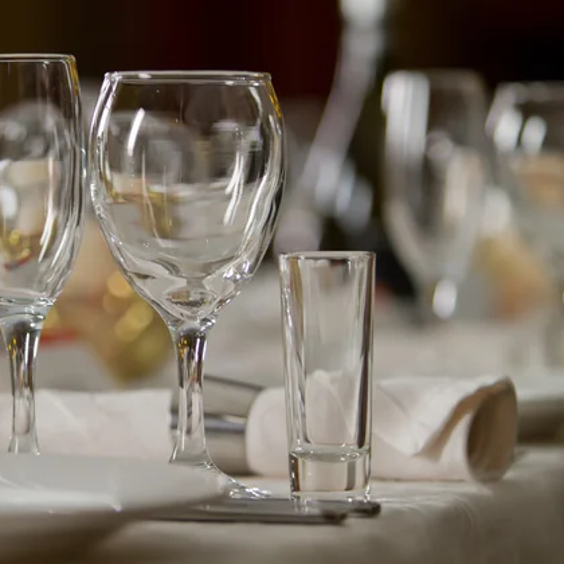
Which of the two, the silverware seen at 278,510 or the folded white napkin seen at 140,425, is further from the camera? The folded white napkin.
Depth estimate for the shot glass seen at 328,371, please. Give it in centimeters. 87.1 centimeters.
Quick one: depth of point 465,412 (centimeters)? 94.0 centimeters.
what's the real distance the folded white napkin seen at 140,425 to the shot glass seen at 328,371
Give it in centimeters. 14.3 centimeters.
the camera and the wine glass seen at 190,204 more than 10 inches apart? Yes.
